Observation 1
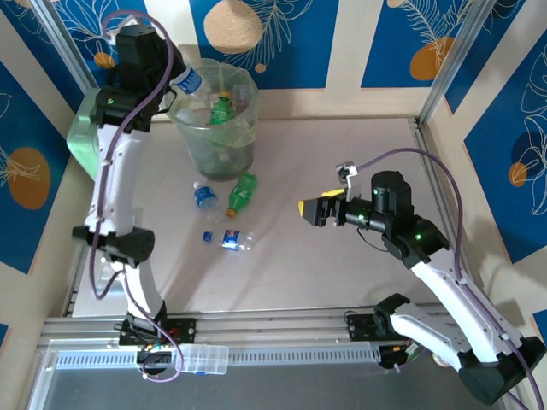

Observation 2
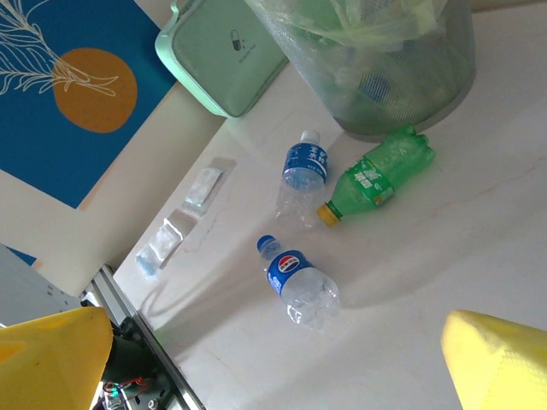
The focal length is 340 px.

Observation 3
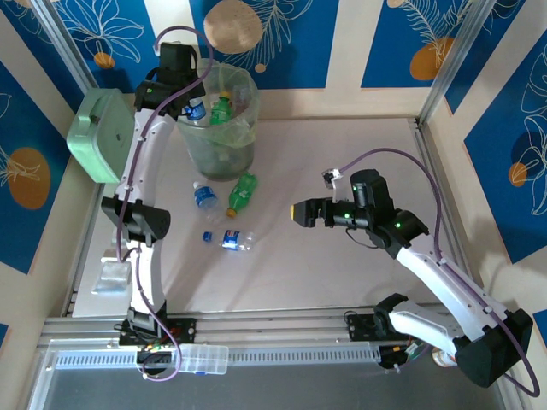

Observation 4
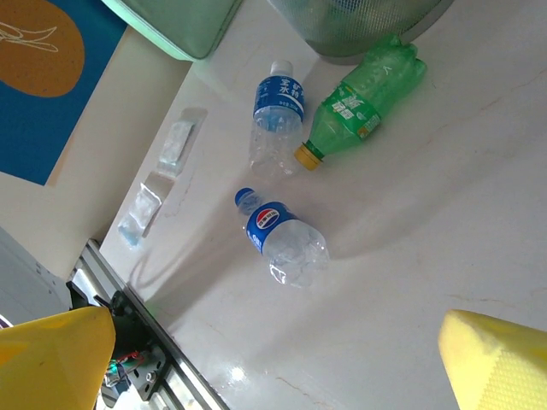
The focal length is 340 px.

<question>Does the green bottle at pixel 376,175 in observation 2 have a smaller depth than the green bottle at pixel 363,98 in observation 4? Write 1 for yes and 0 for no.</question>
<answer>0</answer>
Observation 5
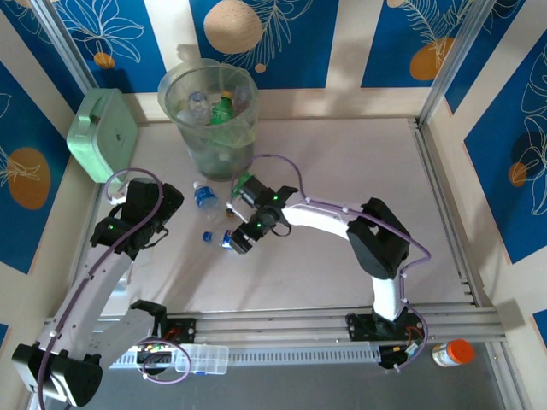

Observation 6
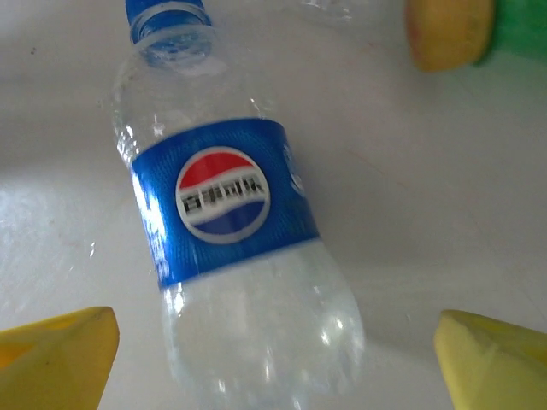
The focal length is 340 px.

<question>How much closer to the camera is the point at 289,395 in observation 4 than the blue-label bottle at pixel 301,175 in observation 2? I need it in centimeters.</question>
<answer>14.6</answer>
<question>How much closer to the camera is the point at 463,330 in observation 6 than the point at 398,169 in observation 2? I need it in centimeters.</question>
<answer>32.0</answer>
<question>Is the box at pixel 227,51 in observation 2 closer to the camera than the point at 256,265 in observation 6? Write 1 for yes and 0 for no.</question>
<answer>0</answer>
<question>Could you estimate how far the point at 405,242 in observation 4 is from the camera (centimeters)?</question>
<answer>31.2</answer>
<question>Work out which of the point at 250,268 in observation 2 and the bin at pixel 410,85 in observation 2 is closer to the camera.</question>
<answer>bin at pixel 410,85 in observation 2</answer>
